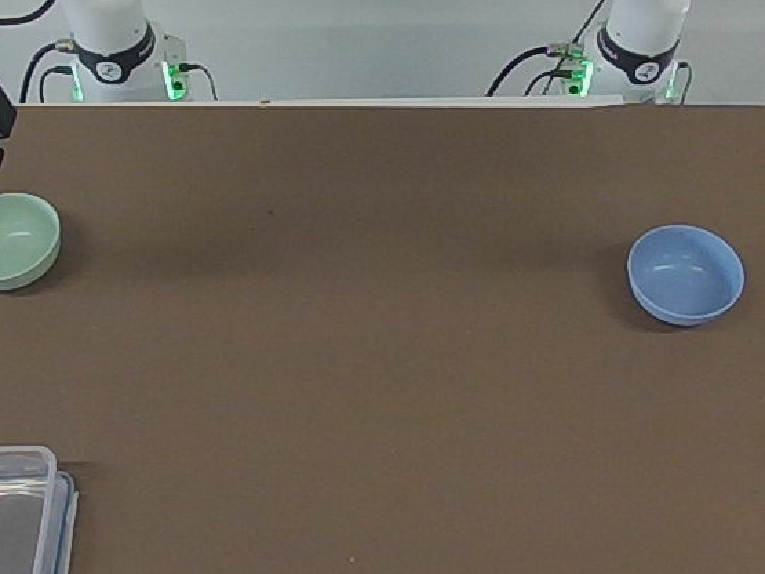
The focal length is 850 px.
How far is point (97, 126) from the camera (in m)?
1.211
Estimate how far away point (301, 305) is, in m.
1.043
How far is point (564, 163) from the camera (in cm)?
119.6
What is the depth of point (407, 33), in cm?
192.8
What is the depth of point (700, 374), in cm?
99.5
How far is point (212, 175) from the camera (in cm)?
116.7
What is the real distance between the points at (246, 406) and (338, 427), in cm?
10.9
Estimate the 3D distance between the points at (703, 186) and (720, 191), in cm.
2.4
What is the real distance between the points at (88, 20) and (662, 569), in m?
1.028
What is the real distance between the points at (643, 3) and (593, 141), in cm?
21.1
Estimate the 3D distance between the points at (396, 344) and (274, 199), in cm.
27.7
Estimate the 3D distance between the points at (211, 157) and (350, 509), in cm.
54.2
